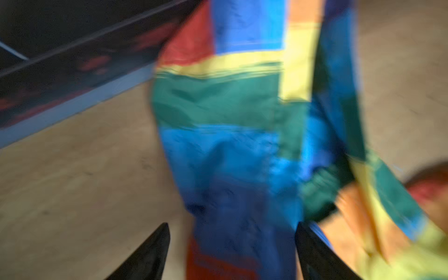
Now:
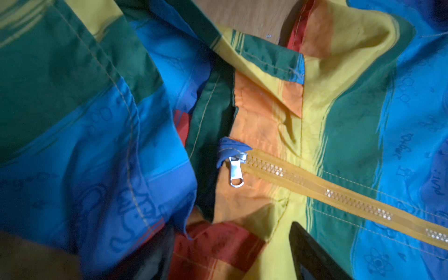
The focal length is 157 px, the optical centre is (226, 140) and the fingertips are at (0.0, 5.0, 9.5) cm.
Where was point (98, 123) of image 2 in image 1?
[242, 143]
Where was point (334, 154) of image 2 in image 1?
out of view
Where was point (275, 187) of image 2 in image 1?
out of view
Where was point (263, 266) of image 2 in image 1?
out of view
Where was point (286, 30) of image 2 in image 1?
[417, 175]
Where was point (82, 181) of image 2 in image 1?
[223, 179]
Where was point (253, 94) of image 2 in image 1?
[357, 209]
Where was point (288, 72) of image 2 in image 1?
[399, 217]
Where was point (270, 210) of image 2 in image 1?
out of view
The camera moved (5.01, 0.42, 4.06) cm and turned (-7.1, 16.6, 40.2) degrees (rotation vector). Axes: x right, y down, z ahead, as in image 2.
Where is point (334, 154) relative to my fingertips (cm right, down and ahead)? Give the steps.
Match in image 1: out of view, so can't triangulate
Depth by eye ≈ 12.9 cm
Right of the camera = (x − centre x) × depth / focal length = (334 − 226) × 12.9 / 157 = 8.9 cm
Down from the camera = (y − centre y) × depth / focal length = (154 − 140) × 12.9 / 157 = 1.2 cm
From the fingertips = (right, down, depth) − fingertips = (8.9, 1.2, 12.9) − (0.0, 5.0, 9.5) = (8.9, -3.8, 3.4) cm
Between the fingers? no
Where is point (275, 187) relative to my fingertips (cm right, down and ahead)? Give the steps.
Match in image 1: out of view, so can't triangulate
Depth by eye ≈ 10.8 cm
Right of the camera = (x − centre x) × depth / focal length = (275 − 226) × 10.8 / 157 = 3.4 cm
Down from the camera = (y − centre y) × depth / focal length = (187 − 140) × 10.8 / 157 = 3.2 cm
From the fingertips = (right, down, depth) − fingertips = (3.4, 3.2, 10.8) − (0.0, 5.0, 9.5) = (3.4, -1.8, 1.3) cm
Between the fingers? no
